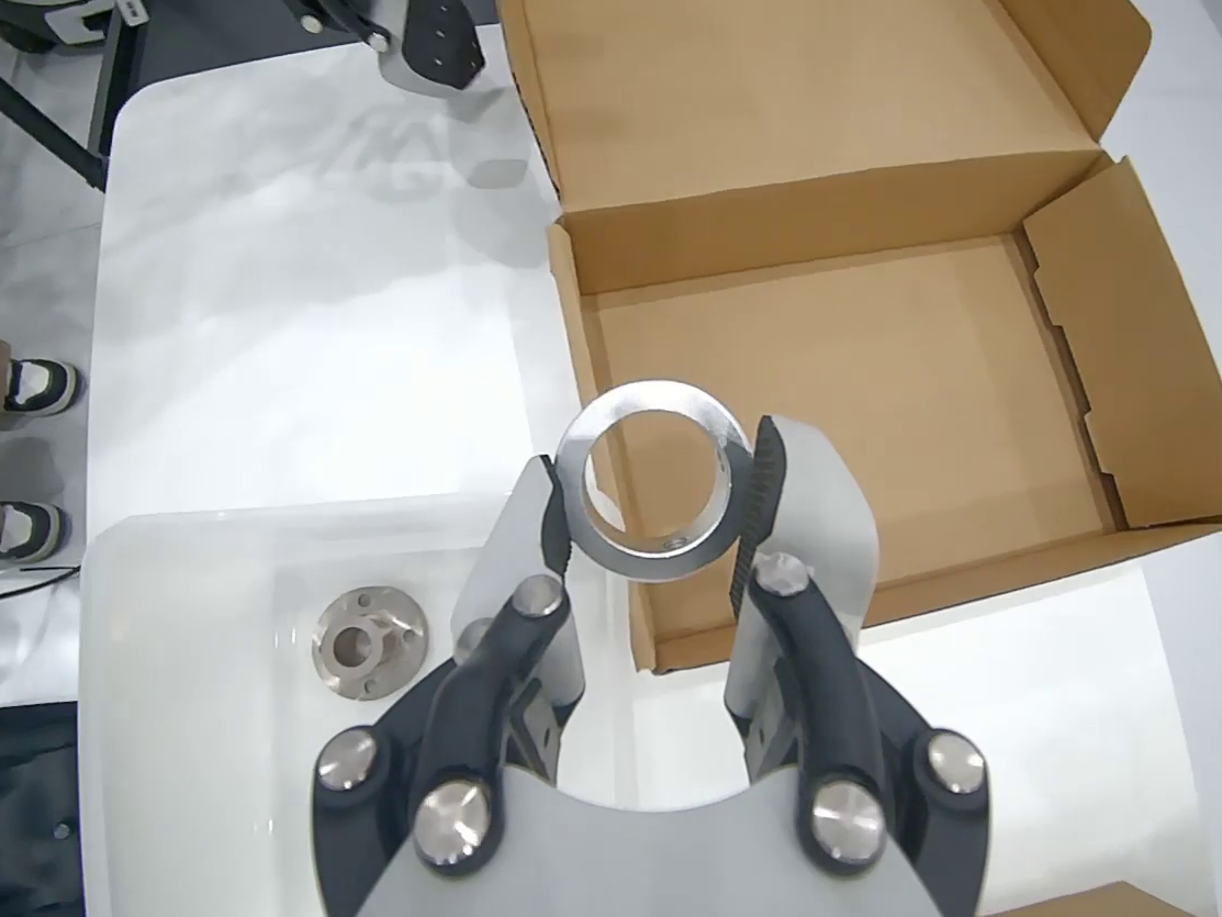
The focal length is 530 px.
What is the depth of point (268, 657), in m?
0.264
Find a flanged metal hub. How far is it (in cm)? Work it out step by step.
Location: (370, 644)
Edge pixels: (369, 585), (369, 701)
Apparent size = 701 - 585 = 116 px
Real size ≈ 5.6 cm
Distance from the camera = focal length × real size / apparent size = 530 × 5.6 / 116 = 25.6 cm
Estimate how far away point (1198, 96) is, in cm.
116.9
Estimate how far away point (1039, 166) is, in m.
0.285
